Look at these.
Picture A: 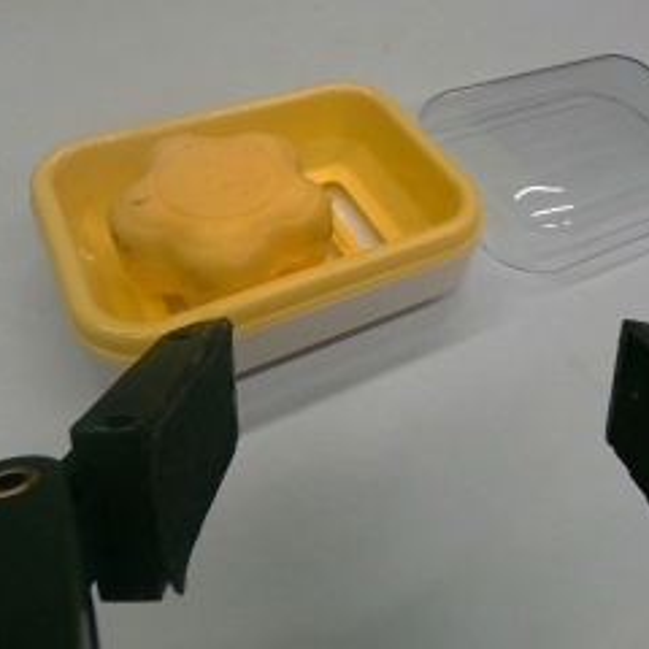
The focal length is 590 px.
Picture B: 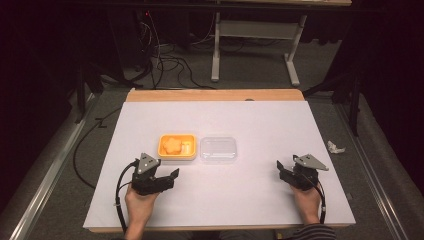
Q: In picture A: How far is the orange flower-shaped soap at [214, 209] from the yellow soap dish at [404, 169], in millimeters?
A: Looks like 81 mm.
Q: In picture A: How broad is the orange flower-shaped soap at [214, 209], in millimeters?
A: Looks like 57 mm.
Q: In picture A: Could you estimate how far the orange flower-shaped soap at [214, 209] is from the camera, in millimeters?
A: About 163 mm.
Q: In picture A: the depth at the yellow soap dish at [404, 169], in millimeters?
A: 215 mm, roughly.
